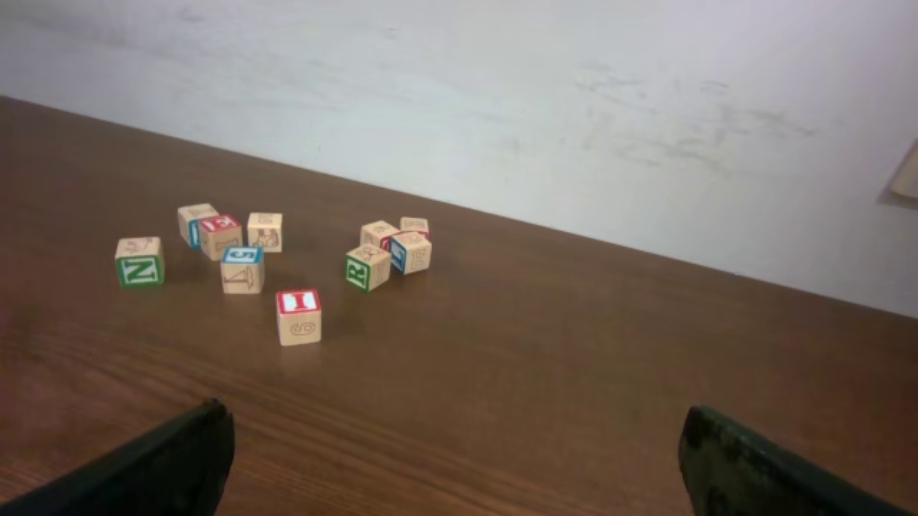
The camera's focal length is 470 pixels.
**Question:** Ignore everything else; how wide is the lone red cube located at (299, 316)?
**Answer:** 3.0cm

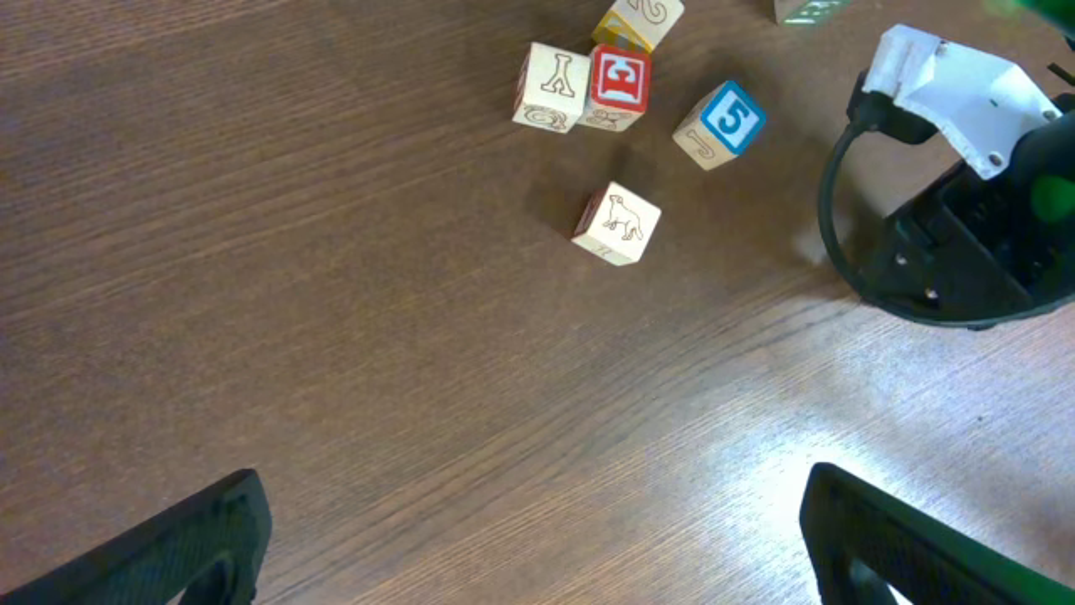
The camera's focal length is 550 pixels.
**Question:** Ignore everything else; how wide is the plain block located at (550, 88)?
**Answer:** 3.3cm

